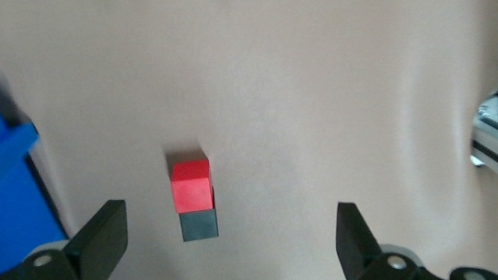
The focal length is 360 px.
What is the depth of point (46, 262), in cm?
10.5
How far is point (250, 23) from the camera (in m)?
0.314
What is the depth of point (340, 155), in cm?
37.5
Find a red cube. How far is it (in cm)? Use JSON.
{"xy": [191, 177], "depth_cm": 33.3}
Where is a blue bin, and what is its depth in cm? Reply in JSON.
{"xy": [5, 218], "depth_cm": 34.2}
